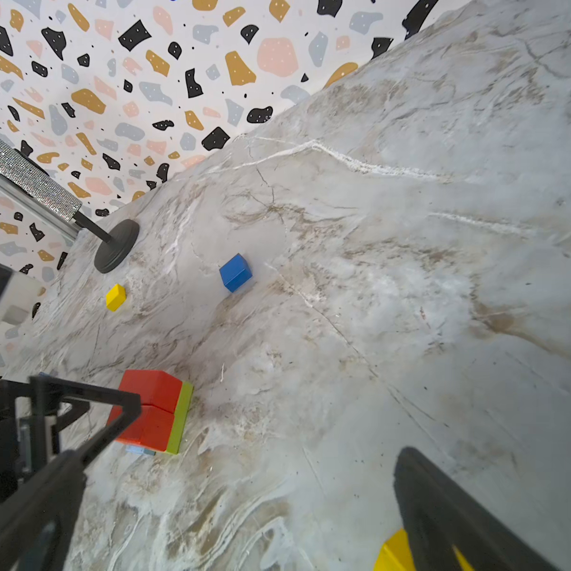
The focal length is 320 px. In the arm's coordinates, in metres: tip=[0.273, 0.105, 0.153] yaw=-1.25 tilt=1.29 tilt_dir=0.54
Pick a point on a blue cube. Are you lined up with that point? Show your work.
Blue cube: pixel (235, 270)
Spot straight below the gripper: (384, 526)
Gap right in the image ≈ -0.087 m
Gap up in the image ≈ 0.221 m
Image right, in the arm's axes = (cos(yaw), sin(yaw)) = (cos(-1.25), sin(-1.25)) = (0.315, -0.949)
Image up, in the arm's axes = (-sin(yaw), cos(yaw)) = (0.949, 0.315)
Move = gap right × image right + gap up × image up = -0.087 × (0.315, -0.949) + 0.221 × (0.949, 0.315) = (0.182, 0.152) m
New position = tip + move = (0.273, 0.105) + (0.182, 0.152) = (0.455, 0.257) m
Distance to move = √(0.182² + 0.152²) = 0.237 m
Lined up (within 0.02 m)? 0.237 ≥ 0.02, so no
